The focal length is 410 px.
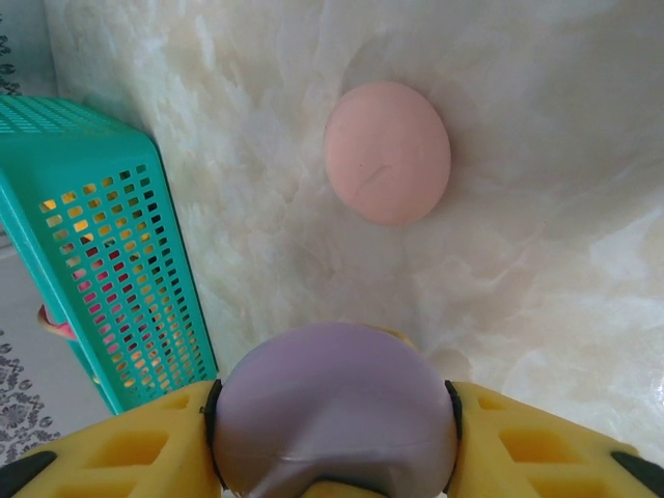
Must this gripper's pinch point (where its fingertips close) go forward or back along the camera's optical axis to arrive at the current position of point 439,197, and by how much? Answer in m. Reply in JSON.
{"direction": "forward", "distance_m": 0.042}

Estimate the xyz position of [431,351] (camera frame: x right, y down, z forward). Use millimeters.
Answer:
(44, 44, 183)

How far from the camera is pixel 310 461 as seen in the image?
2.83 inches

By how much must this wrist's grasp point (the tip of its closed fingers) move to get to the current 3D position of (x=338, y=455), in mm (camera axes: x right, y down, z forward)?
(1, 0, -22)

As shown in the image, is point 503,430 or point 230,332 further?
point 230,332

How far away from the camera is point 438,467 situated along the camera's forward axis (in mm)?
74

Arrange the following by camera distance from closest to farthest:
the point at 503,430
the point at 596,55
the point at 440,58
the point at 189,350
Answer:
1. the point at 503,430
2. the point at 596,55
3. the point at 440,58
4. the point at 189,350

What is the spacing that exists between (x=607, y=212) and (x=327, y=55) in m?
0.11

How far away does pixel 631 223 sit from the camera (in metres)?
0.10

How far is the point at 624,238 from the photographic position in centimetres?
10.8

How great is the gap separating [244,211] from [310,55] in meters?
0.12

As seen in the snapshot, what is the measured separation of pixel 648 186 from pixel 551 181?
2.3 cm

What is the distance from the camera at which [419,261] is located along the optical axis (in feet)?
0.55

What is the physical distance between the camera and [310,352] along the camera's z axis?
0.259 ft

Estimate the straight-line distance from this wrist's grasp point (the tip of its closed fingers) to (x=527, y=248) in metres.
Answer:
0.08

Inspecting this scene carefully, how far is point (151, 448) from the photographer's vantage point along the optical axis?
0.07 m

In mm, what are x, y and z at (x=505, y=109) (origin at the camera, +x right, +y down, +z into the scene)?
(50, -41, 117)

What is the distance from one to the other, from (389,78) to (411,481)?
0.12 meters

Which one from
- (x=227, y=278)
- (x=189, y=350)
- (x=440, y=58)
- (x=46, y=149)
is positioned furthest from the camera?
(x=189, y=350)

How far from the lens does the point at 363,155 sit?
0.14m

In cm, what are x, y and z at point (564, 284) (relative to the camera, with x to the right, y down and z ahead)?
(7.2, 1.0, 12.5)

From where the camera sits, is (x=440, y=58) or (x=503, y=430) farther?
(x=440, y=58)

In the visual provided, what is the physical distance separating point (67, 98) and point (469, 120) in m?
0.47

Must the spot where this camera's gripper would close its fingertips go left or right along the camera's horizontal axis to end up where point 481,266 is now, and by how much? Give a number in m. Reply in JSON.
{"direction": "right", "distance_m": 0.052}

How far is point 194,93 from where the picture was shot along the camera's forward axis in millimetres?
240

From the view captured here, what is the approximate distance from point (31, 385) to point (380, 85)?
0.67 meters

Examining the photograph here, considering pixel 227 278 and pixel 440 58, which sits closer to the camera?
pixel 440 58
